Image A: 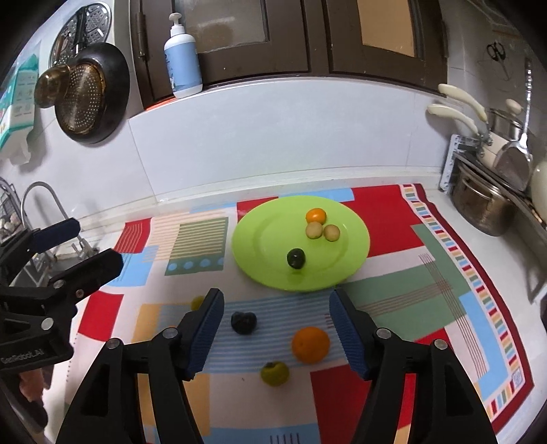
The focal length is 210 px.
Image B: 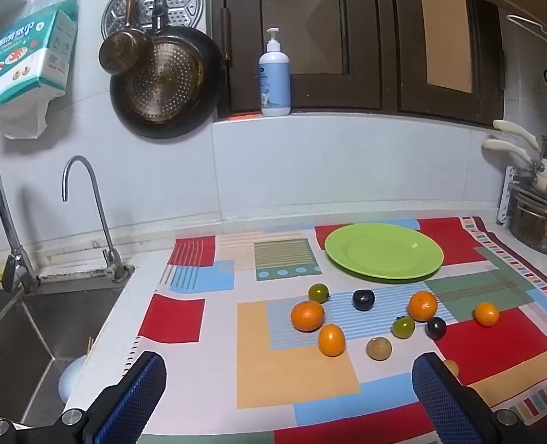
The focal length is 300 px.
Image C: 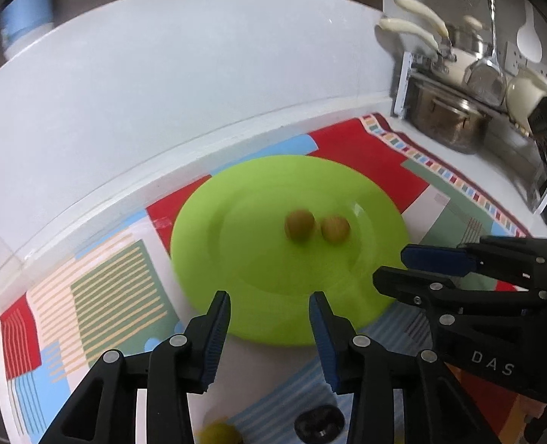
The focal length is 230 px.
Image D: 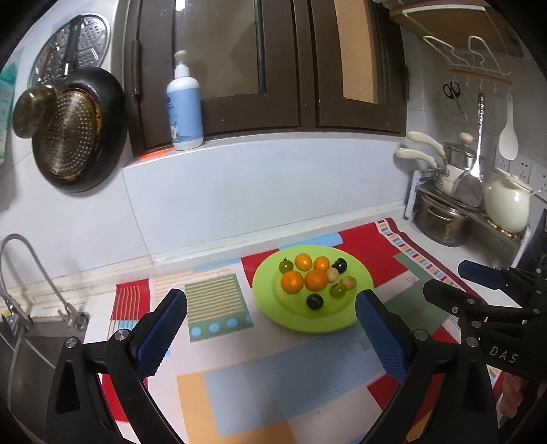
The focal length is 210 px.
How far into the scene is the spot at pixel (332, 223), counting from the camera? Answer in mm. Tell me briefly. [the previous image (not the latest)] 201 mm from the camera.
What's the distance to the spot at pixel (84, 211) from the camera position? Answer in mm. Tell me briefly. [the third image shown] Close to 193 mm.
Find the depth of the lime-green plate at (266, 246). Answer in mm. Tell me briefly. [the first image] It's roughly 334 mm from the lens.
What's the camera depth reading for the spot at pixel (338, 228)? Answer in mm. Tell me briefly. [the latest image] About 493 mm.
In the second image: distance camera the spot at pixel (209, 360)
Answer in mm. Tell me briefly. It's 310 mm away.
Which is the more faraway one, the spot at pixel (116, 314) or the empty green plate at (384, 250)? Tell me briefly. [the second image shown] The empty green plate at (384, 250) is farther.
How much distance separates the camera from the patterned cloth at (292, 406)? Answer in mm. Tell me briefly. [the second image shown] 245 mm from the camera.
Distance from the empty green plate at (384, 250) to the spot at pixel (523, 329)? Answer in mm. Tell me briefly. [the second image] About 291 mm.
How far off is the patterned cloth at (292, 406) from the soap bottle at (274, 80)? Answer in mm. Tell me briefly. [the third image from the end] Estimated: 530 mm.
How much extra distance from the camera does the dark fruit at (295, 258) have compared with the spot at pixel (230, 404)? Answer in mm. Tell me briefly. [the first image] Just about 121 mm.
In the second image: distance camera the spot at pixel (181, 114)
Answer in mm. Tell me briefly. Maybe 499 mm.
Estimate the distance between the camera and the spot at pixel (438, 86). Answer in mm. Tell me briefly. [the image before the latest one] The camera is 309 mm from the spot at pixel (438, 86).
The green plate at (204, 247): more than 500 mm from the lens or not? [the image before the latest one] no
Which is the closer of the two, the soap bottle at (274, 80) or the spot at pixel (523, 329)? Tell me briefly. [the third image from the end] The nearer one is the spot at pixel (523, 329).
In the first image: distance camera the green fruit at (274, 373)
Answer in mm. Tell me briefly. That's 172 mm.
